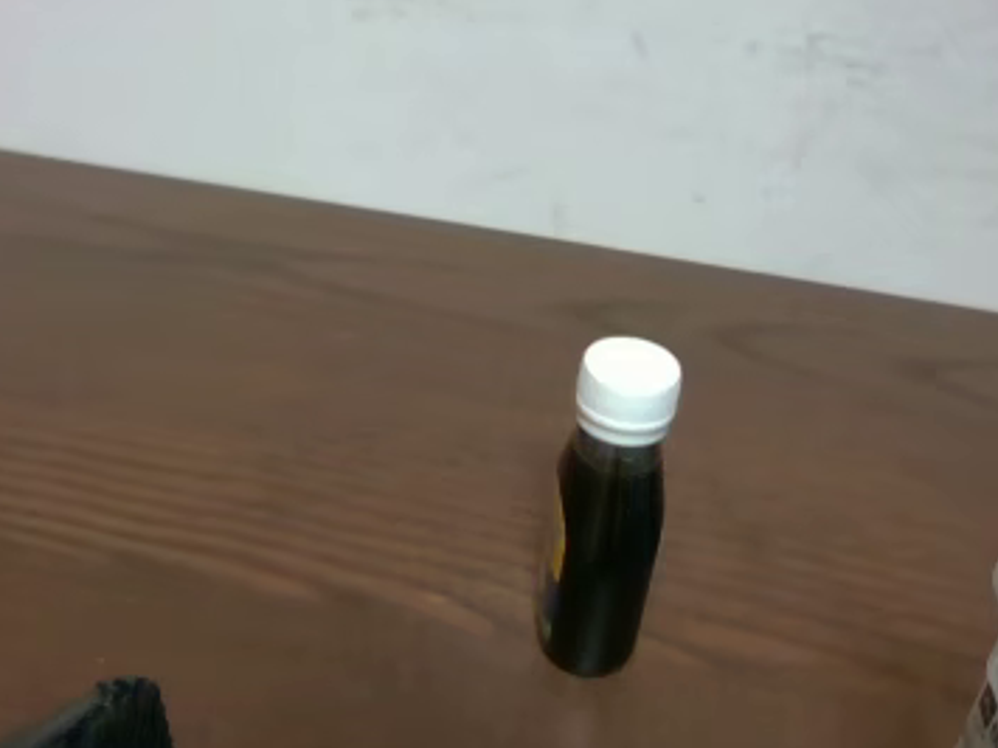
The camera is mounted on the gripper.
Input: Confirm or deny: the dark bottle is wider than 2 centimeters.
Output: Yes.
